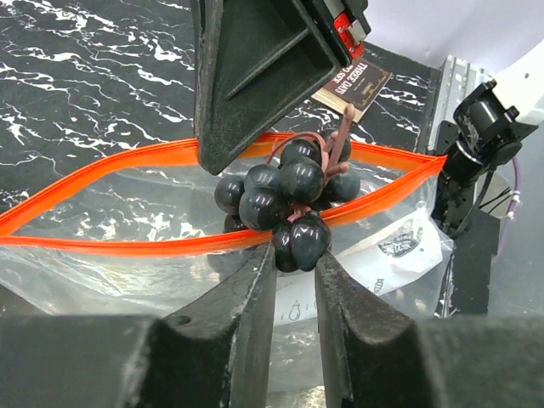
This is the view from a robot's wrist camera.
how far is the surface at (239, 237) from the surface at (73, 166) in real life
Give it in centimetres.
That's roughly 37.2 cm.
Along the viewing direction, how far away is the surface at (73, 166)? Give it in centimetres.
Roughly 45.4 cm.
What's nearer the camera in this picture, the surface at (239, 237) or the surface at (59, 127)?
The surface at (239, 237) is closer.
